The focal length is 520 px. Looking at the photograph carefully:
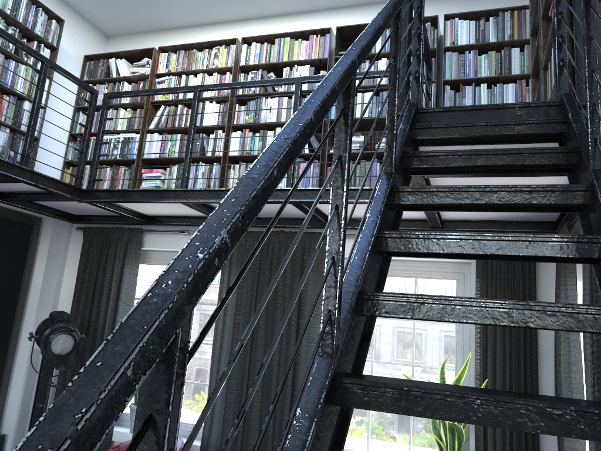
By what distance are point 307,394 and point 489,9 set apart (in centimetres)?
395

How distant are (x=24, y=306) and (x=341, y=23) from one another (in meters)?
3.94

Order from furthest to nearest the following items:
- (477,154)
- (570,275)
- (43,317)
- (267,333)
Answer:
(43,317) → (267,333) → (570,275) → (477,154)

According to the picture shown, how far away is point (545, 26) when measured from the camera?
2.70 metres

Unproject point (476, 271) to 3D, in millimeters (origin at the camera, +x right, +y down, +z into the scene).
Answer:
(1296, 489, 3835)

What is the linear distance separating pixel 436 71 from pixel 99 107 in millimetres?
3264

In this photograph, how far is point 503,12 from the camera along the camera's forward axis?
4.07 metres

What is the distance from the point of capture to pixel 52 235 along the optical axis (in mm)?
5007

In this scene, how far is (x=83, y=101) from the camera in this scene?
526 centimetres

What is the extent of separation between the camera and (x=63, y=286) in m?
5.12

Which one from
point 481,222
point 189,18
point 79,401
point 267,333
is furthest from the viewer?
point 189,18

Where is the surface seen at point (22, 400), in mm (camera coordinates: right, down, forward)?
(-2507, 1768, 4691)

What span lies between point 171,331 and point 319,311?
12.4 ft

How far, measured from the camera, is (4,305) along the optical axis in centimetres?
464

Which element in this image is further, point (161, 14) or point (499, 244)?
point (161, 14)

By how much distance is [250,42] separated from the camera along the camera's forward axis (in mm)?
4840

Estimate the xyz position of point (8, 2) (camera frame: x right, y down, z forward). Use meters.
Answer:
(-2.37, -1.65, 4.23)

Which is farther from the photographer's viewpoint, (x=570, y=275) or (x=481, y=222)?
(x=481, y=222)

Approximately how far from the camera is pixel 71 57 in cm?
522

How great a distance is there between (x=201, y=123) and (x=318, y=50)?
1.23 m

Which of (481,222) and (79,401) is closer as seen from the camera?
(79,401)

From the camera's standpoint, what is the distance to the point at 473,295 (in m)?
3.87

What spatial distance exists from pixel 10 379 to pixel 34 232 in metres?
1.35
